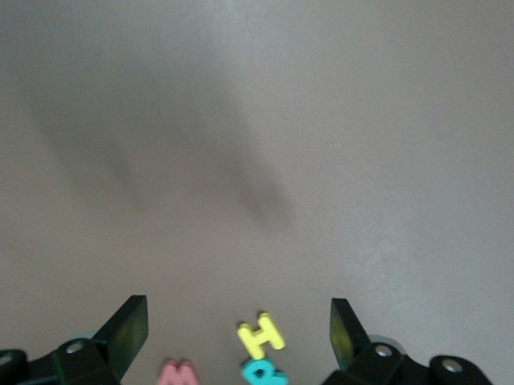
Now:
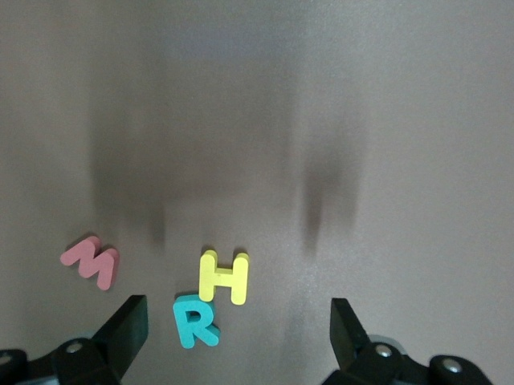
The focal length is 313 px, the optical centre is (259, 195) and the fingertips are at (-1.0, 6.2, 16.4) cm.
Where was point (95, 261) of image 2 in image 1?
[180, 375]
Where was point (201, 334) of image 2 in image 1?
[272, 382]
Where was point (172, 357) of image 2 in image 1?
out of view
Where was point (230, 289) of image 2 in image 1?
[269, 342]
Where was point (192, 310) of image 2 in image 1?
[256, 370]
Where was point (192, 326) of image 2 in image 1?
[262, 379]
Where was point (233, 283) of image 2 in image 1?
[268, 337]
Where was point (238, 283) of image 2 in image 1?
[271, 335]
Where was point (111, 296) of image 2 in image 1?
out of view
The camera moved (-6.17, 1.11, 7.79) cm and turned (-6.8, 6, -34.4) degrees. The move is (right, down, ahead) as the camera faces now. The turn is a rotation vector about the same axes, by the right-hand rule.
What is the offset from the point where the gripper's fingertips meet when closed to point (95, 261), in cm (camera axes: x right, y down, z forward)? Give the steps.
Match in image 1: (180, 375)
Lens distortion: small
Without the rotation = (180, 375) rotated by (6.8, -6, 34.4) degrees = (72, 254)
Shift in x = 72 - 95 = -23 px
Pixels from centre = 72 - 259 = -187 px
Depth = (focal length · move right - pixels from centre · move ahead) / shift = (313 · (-6.17) - (-187) · 7.79) / (-23) = (-1931.21 - (-1456.73)) / (-23) = -474.48 / (-23) = 20.6 cm
Right of the camera = (x - centre x) · depth / focal length = (95 - 259) · 20.6 / 313 = -10.8 cm
Down from the camera = (y - centre y) · depth / focal length = (261 - 195) · 20.6 / 313 = 4.3 cm
Offset = (right, down, depth) - fingertips = (-10.8, 4.3, 20.6) - (-1.0, 6.2, 16.4) = (-9.8, -1.9, 4.2) cm
Between the fingers? no
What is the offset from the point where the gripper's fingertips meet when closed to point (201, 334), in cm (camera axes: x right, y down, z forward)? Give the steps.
Match in image 1: (272, 382)
Lens distortion: small
Without the rotation = (272, 382) rotated by (6.8, -6, 34.4) degrees = (148, 306)
Shift in x = 148 - 201 = -53 px
Pixels from centre = 148 - 259 = -111 px
Depth = (focal length · move right - pixels from centre · move ahead) / shift = (313 · (-6.17) - (-111) · 7.79) / (-53) = (-1931.21 - (-864.69)) / (-53) = -1066.52 / (-53) = 20.1 cm
Right of the camera = (x - centre x) · depth / focal length = (201 - 259) · 20.1 / 313 = -3.7 cm
Down from the camera = (y - centre y) · depth / focal length = (334 - 195) · 20.1 / 313 = 8.9 cm
Offset = (right, down, depth) - fingertips = (-3.7, 8.9, 20.1) - (-1.0, 6.2, 16.4) = (-2.7, 2.7, 3.7) cm
Between the fingers? no
